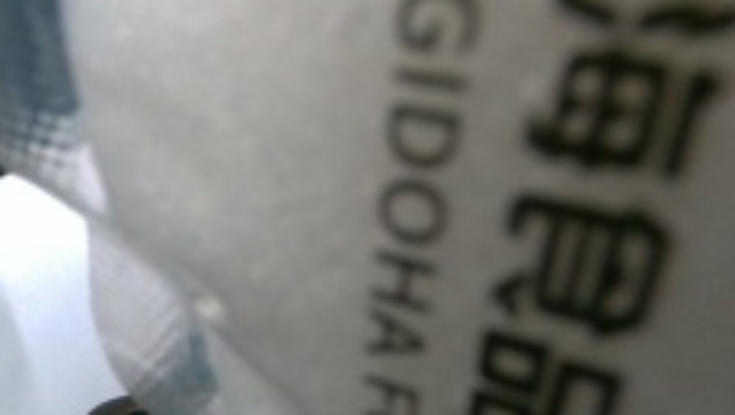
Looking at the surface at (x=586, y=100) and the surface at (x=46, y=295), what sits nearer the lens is the surface at (x=586, y=100).
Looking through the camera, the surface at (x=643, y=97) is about 44 millimeters away.
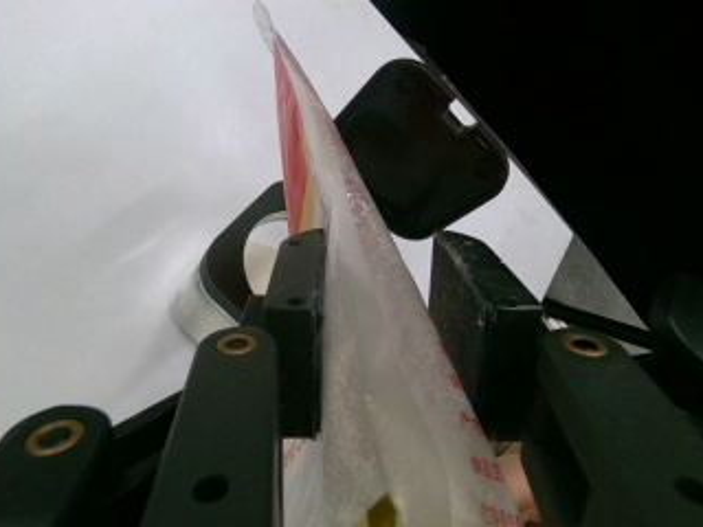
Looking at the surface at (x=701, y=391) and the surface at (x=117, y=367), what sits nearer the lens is the surface at (x=117, y=367).
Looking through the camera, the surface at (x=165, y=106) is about 303 millimeters away.
